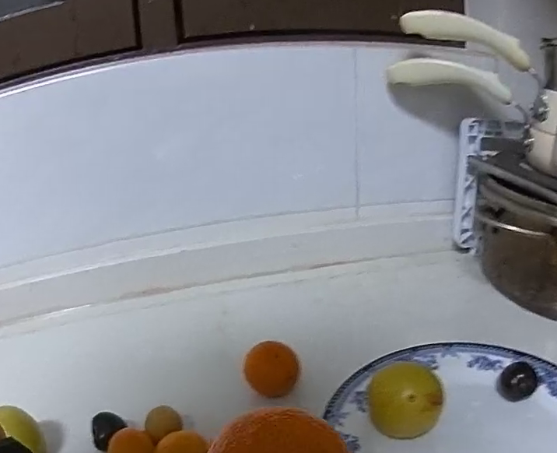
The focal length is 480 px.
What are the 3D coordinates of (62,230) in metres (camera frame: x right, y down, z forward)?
(-0.223, -0.006, 0.468)

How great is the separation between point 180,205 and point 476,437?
355 mm

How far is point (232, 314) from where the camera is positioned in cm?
44.5

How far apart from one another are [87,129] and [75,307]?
188mm

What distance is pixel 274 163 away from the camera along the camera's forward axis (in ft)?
1.65

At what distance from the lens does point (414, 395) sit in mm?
260

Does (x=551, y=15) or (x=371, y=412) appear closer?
(x=371, y=412)

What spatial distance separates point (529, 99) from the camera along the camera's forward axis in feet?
1.43

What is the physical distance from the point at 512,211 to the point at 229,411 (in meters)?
0.31

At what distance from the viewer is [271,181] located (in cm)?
50.7

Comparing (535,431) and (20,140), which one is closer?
(535,431)

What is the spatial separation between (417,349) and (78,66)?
17.45 inches

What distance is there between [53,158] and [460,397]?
1.400 feet

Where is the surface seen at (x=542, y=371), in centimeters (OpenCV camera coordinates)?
(20.3, 10.0, 31.5)

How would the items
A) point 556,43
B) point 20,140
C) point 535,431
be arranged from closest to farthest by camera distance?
point 535,431 < point 556,43 < point 20,140

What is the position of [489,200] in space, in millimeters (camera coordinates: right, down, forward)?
(209, -35, 451)

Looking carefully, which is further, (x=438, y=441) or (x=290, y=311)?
(x=290, y=311)

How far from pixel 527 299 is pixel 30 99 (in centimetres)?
52.1

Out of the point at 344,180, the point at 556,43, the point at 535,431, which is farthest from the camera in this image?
the point at 344,180

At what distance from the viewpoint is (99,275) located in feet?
1.57

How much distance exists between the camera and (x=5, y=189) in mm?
440

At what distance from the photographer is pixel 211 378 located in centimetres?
35.2

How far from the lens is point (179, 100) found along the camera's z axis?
0.46 meters
